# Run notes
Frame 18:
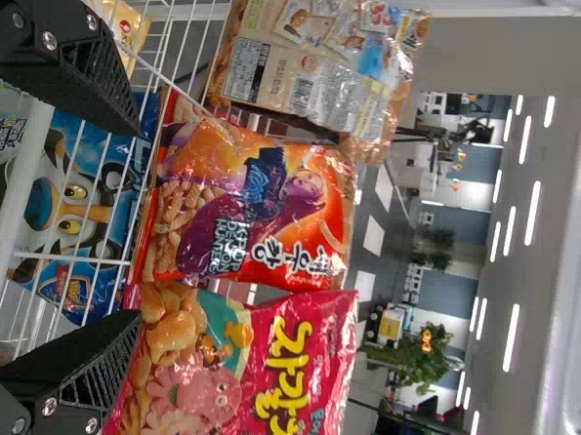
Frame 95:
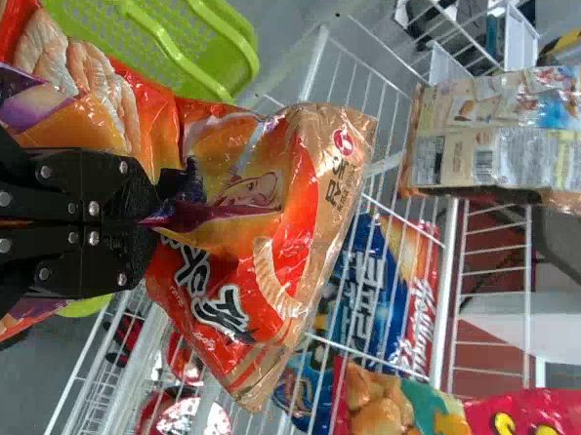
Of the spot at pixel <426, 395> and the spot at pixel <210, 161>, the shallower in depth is the spot at pixel <210, 161>.
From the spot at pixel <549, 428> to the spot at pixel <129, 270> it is 31.5 cm.
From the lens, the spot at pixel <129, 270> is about 15.0 cm away.
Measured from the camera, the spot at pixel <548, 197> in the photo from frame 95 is 37.5 cm away.
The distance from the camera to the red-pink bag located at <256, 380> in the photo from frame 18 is 34.3 cm.
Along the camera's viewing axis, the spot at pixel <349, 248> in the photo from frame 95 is 47.7 cm out.
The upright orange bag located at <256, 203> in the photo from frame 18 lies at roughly 35.6 cm from the camera.
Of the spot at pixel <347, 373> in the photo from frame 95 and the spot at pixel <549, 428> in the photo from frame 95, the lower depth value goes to the spot at pixel <549, 428> in the photo from frame 95.
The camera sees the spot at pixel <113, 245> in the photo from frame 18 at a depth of 41.5 cm.
